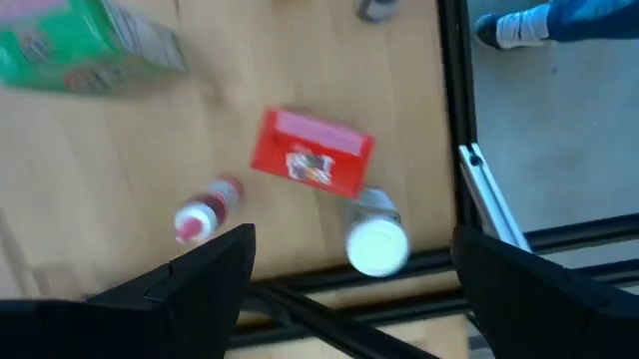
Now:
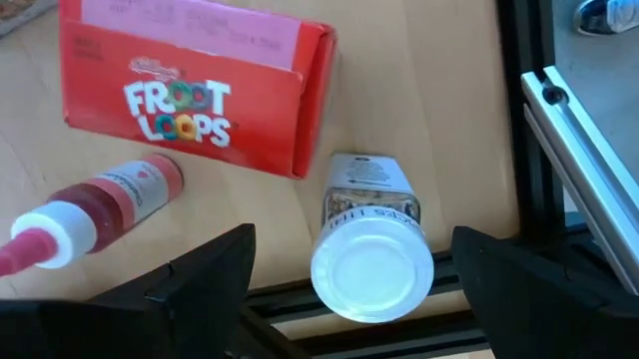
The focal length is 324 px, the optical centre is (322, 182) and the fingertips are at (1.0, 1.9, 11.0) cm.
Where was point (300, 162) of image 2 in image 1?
[355, 192]
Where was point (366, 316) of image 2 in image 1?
[374, 272]
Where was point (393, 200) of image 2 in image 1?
[388, 214]
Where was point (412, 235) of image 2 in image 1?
[399, 230]
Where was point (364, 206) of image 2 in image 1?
[375, 215]
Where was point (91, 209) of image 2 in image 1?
[214, 210]
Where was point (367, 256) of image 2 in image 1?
[377, 240]
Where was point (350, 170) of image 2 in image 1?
[365, 196]
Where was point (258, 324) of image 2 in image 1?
[292, 294]
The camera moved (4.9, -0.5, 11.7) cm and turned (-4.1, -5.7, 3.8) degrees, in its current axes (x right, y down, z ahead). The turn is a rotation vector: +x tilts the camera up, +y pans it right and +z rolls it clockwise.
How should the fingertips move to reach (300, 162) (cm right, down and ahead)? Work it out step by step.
In image 1: (355, 192)
Lens distortion: small
Corrected for the turn = (355, 192) rotated by (4.1, 5.7, -3.8) degrees = (388, 165)
Disparity in x = 388 − 300 = 88 px
Pixels from centre = 388 − 322 = 66 px
Depth = (focal length × move right − pixels from centre × move ahead) / disparity = (324 × 4.9 − 66 × 11.7) / 88 = (1587.6 − 772.2) / 88 = 815.4 / 88 = 9.3 cm
Right of the camera = (x − centre x) × depth / focal length = (300 − 322) × 9.3 / 324 = -0.6 cm
Down from the camera = (y − centre y) × depth / focal length = (162 − 182) × 9.3 / 324 = -0.6 cm
From the fingertips = (right, down, depth) − fingertips = (-0.6, -0.6, 9.3) − (1.0, 1.9, 11.0) = (-1.6, -2.5, -1.7) cm
Between the fingers? no
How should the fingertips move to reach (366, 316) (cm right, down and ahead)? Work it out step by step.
In image 1: (374, 272)
Lens distortion: small
Corrected for the turn = (374, 272) rotated by (4.1, 5.7, -3.8) degrees = (412, 244)
Disparity in y = 244 − 316 = -72 px
Pixels from centre = 244 − 182 = 62 px
Depth = (focal length × move down − pixels from centre × move ahead) / disparity = (324 × (-0.5) − 62 × 11.7) / (-72) = (-162 − 725.4) / (-72) = -887.4 / (-72) = 12.3 cm
Right of the camera = (x − centre x) × depth / focal length = (366 − 322) × 12.3 / 324 = 1.7 cm
Down from the camera = (y − centre y) × depth / focal length = (316 − 182) × 12.3 / 324 = 5.1 cm
From the fingertips = (right, down, depth) − fingertips = (1.7, 5.1, 12.3) − (1.0, 1.9, 11.0) = (0.7, 3.2, 1.3) cm
Between the fingers? no
